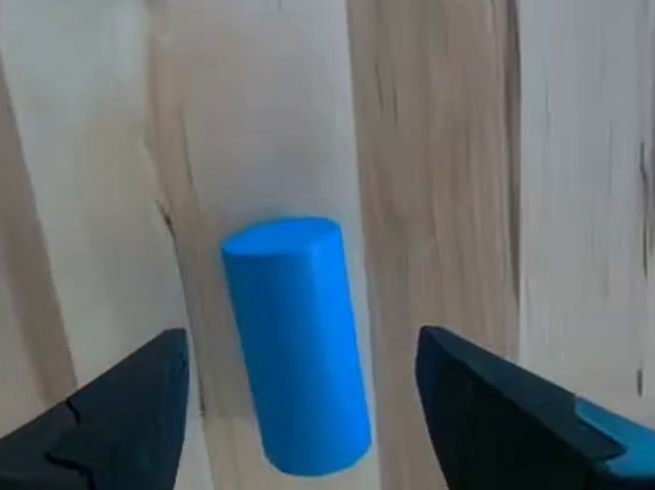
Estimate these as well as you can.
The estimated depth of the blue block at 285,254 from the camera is 13.2 cm.
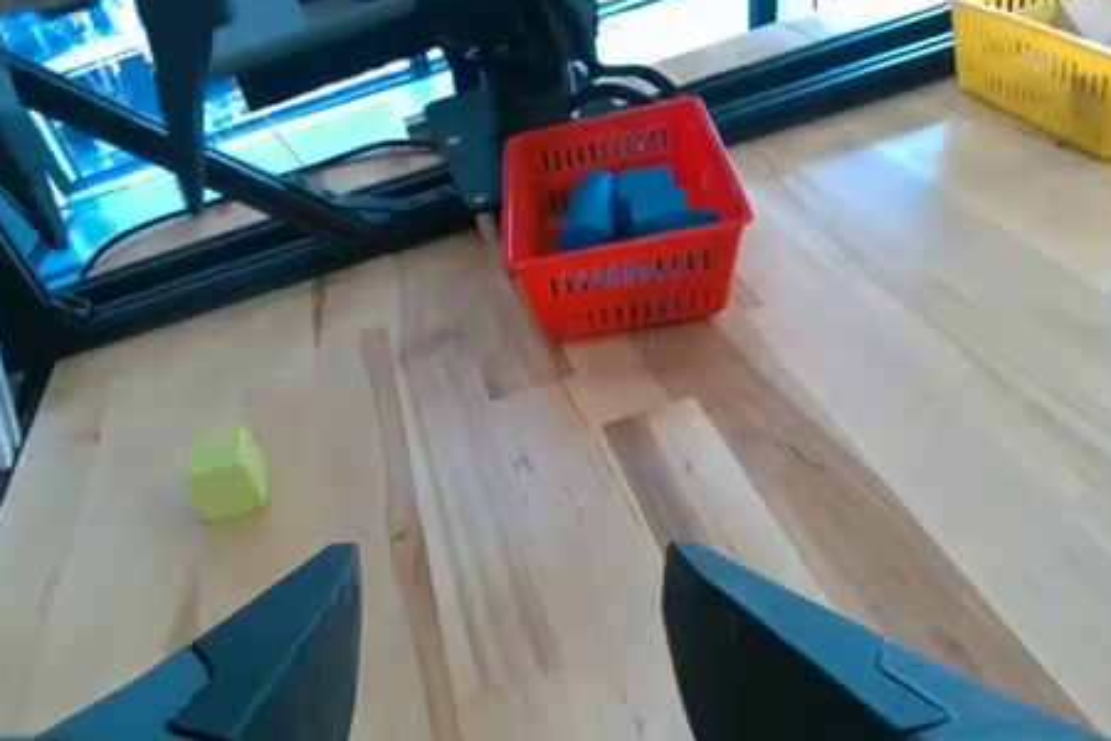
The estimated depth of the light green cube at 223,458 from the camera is 36.1 cm.
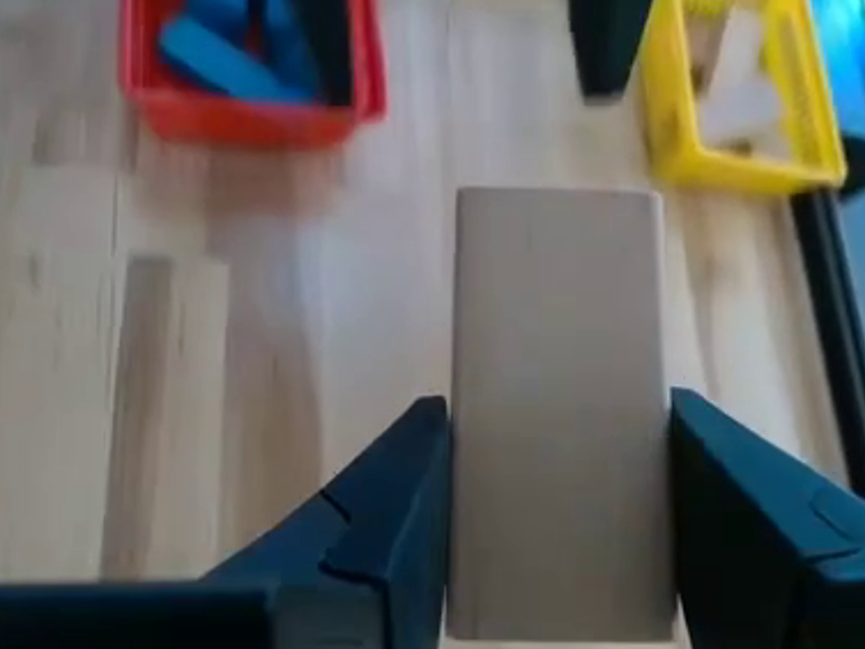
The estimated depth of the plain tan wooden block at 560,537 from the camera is 9.8 cm.
